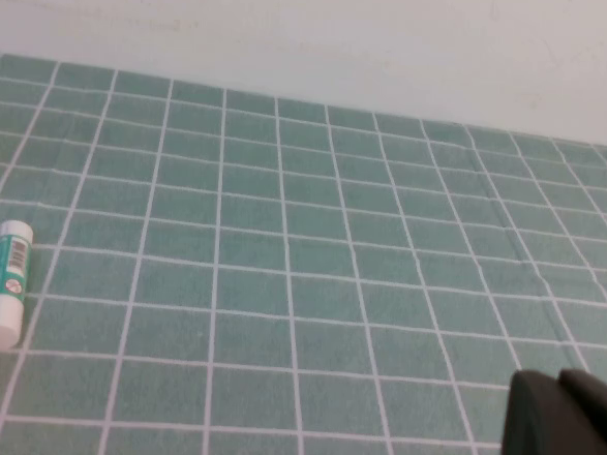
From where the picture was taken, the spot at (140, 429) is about 28cm away.
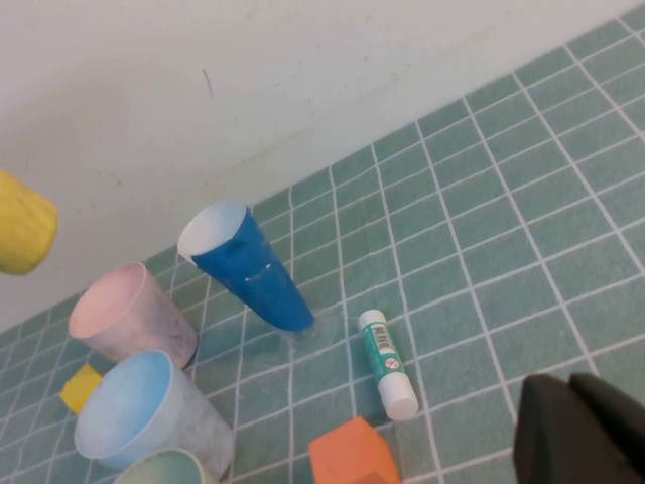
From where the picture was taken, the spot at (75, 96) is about 50cm away.
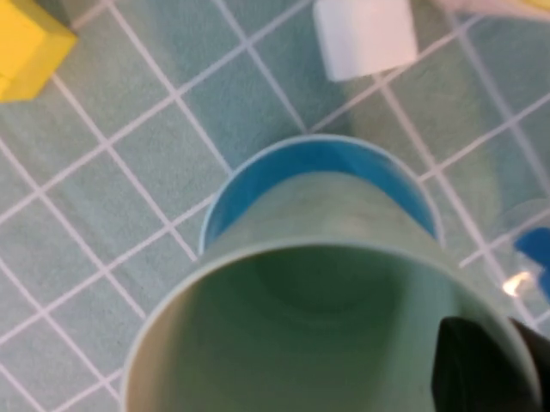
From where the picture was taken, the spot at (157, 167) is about 22cm away.
